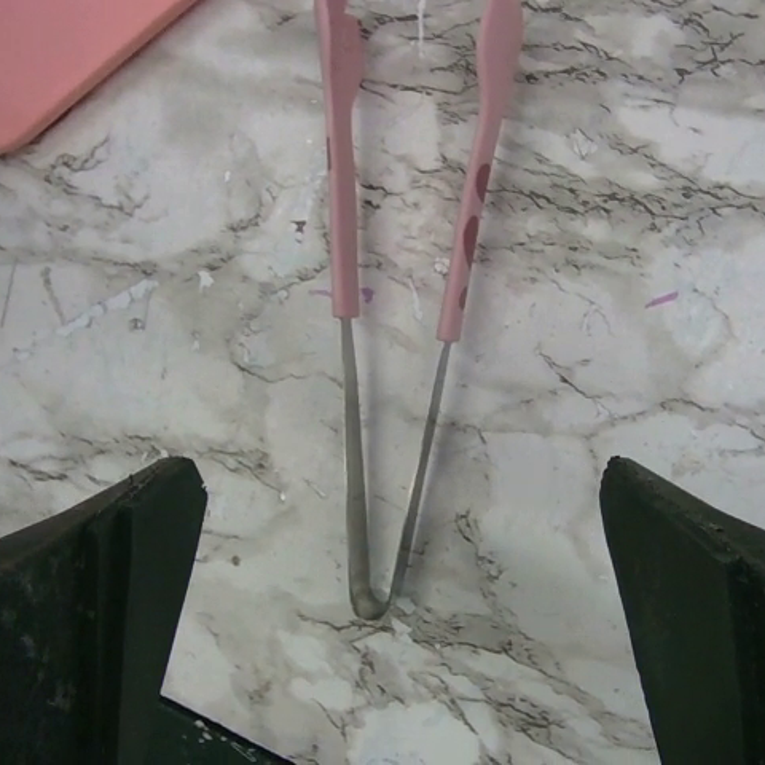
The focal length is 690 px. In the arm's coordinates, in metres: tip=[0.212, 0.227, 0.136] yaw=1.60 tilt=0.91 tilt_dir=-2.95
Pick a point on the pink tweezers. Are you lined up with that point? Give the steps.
Pink tweezers: pixel (341, 51)
Spot straight below the gripper: (474, 441)
Error right in the picture: about -0.050 m
Error up in the picture: about 0.154 m
Picture right, in the arm's axes = (cos(yaw), sin(yaw)) = (cos(1.60), sin(1.60)) = (-0.029, 1.000)
Picture up, in the arm's axes = (-sin(yaw), cos(yaw)) = (-1.000, -0.029)
Move = error right * picture right + error up * picture up = -0.050 * (-0.029, 1.000) + 0.154 * (-1.000, -0.029) = (-0.153, -0.054) m
Target = tip + move = (0.212, 0.227) + (-0.153, -0.054) = (0.059, 0.173) m
Distance to move = sqrt((-0.153)^2 + (-0.054)^2) = 0.162 m
Lined up (within 0.02 m)? 0.162 >= 0.02, so no
